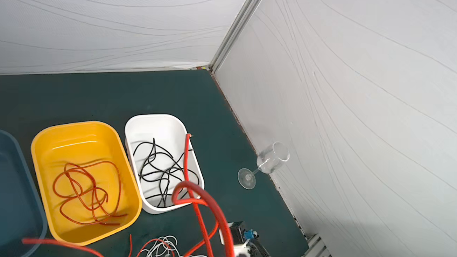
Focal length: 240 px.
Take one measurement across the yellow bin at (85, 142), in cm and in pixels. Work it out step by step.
Actual size ≈ 24.7 cm
Edges: (72, 123), (101, 238)
Size in the image = √((101 - 72)² + (238 - 123)²) = 119 px
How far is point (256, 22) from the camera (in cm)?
80.7
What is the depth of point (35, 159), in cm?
45.5
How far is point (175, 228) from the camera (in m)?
0.58
